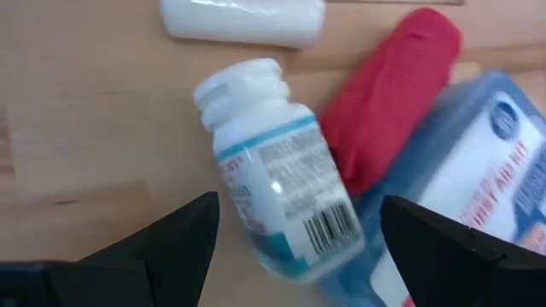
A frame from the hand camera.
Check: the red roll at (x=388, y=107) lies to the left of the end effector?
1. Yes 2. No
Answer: 2
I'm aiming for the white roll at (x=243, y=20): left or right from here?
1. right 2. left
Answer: 2
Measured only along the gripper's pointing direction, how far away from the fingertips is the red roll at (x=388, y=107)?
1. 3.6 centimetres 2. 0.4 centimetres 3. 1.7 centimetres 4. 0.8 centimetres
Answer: 1
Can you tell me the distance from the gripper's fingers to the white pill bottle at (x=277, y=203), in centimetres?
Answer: 1.6 centimetres
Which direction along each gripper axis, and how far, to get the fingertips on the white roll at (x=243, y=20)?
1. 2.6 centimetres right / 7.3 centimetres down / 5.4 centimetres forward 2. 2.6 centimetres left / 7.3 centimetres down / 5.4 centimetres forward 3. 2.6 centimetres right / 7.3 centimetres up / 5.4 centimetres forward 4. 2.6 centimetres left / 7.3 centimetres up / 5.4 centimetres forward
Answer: 4
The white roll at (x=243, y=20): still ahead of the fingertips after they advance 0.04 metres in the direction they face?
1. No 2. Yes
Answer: 2
